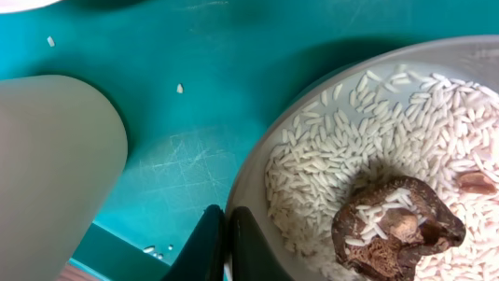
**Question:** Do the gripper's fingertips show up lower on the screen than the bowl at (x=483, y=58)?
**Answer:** yes

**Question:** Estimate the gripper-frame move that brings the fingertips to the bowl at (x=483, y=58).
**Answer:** 8.3 cm right / 4.6 cm up / 2.4 cm forward

